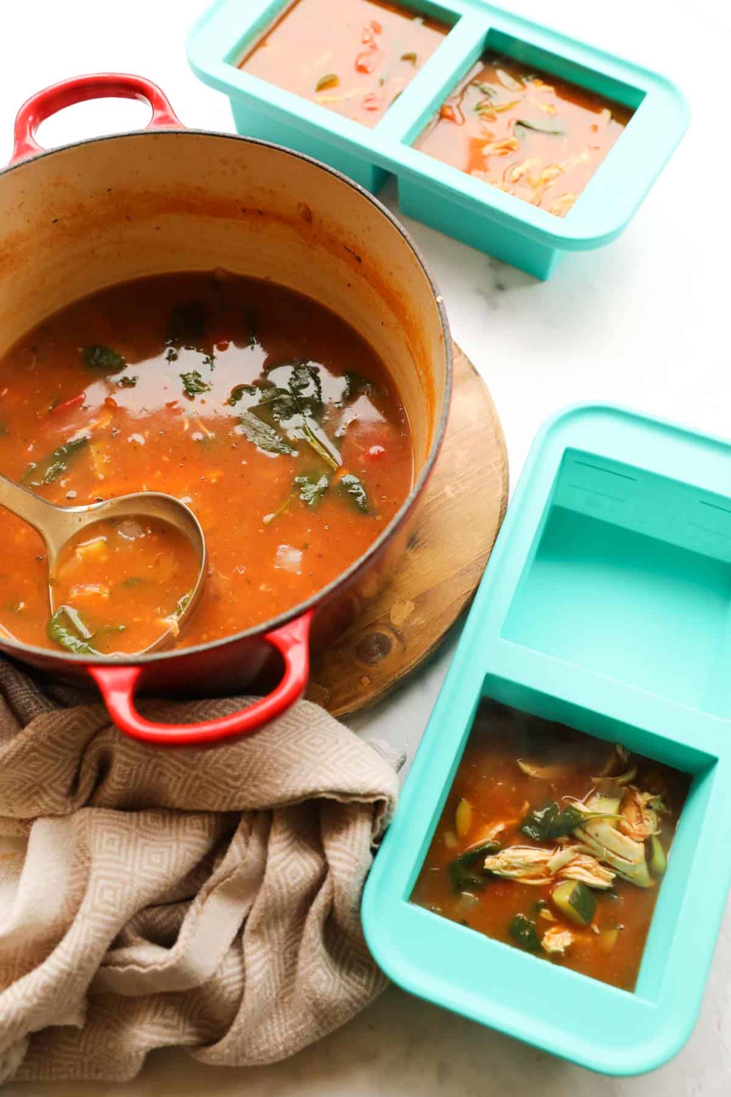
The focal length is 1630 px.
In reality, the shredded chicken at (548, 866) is 2 centimetres wide.
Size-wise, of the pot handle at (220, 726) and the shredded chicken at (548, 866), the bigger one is the pot handle.
